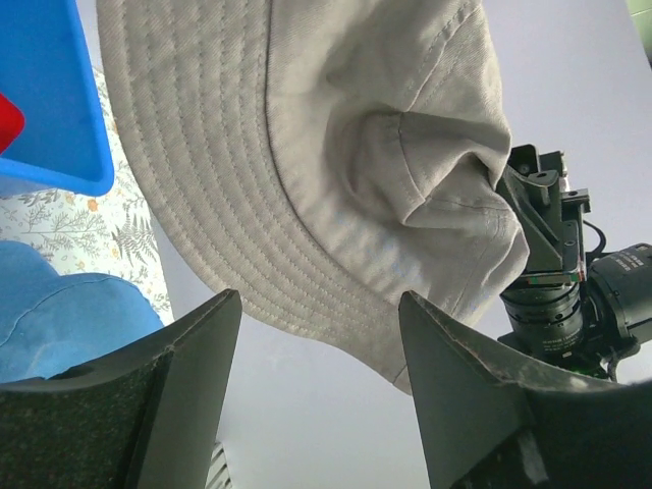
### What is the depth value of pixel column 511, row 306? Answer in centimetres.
About 31.7 cm from the camera.

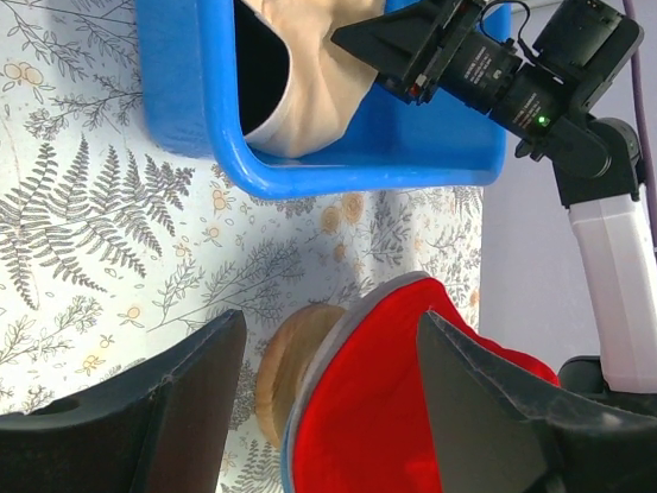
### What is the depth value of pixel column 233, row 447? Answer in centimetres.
About 40.8 cm from the camera.

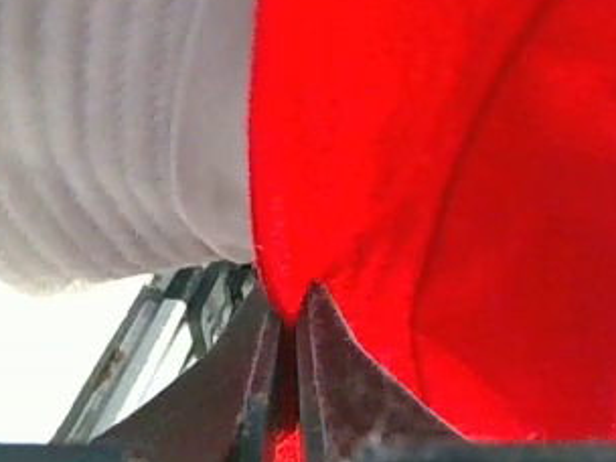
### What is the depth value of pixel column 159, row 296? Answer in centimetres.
About 45.8 cm from the camera.

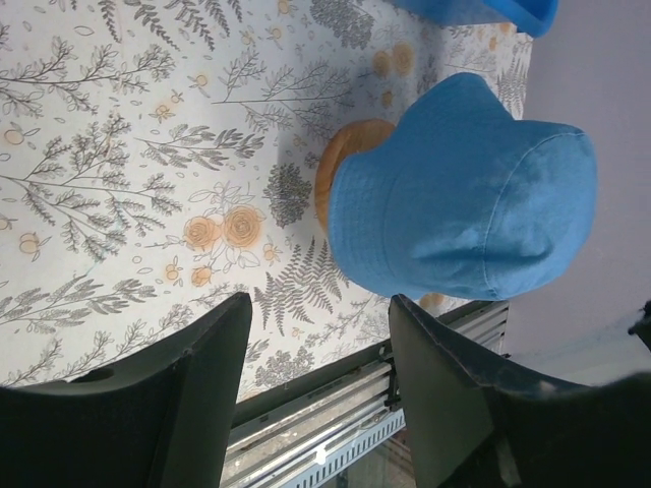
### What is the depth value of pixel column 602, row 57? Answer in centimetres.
About 67.7 cm from the camera.

